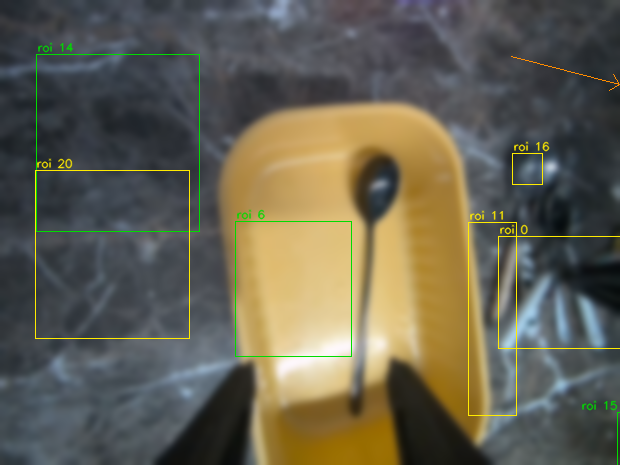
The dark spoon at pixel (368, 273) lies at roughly 23 centimetres from the camera.
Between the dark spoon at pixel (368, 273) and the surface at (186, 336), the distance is 15 centimetres.
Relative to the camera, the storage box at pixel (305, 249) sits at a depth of 22 centimetres.
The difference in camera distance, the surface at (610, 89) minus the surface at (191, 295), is 8 centimetres.
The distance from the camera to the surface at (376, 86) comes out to 23 centimetres.
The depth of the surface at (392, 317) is 24 centimetres.
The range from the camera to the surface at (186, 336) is 21 centimetres.
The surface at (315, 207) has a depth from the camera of 22 centimetres.
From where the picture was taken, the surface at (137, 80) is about 20 centimetres away.
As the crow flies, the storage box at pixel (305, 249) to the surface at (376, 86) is 15 centimetres.
